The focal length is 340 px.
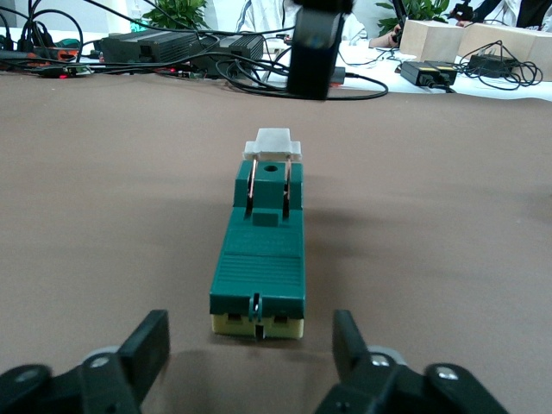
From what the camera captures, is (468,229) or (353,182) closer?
(468,229)

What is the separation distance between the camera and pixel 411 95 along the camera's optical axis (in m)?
0.577

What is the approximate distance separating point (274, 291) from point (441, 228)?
0.513ft

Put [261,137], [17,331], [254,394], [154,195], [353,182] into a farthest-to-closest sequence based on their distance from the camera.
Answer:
[353,182] > [154,195] > [261,137] > [17,331] > [254,394]

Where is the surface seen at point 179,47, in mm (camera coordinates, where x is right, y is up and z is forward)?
(-204, 339, 688)

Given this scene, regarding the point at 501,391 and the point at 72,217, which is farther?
the point at 72,217

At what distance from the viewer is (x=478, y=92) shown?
63.5 centimetres

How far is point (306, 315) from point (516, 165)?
308 mm

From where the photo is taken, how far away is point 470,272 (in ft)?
0.681

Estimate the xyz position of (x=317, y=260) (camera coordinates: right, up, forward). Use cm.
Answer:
(2.5, -3.2, 21.3)

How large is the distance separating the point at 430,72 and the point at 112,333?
0.725 m

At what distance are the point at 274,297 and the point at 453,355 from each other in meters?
0.091

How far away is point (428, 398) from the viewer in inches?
3.93

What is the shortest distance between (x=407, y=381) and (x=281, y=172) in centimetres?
13.4

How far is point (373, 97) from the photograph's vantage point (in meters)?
0.553

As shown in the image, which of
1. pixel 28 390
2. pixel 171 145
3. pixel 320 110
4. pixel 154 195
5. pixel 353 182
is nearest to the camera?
pixel 28 390

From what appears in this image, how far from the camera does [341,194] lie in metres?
0.284

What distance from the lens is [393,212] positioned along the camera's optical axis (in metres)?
0.263

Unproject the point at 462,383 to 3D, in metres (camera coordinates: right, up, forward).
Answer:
(0.054, -0.051, 0.097)

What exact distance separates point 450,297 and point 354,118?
0.323 metres

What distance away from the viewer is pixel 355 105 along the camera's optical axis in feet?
1.688

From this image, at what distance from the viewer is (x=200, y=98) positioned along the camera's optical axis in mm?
516

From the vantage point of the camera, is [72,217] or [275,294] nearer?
[275,294]
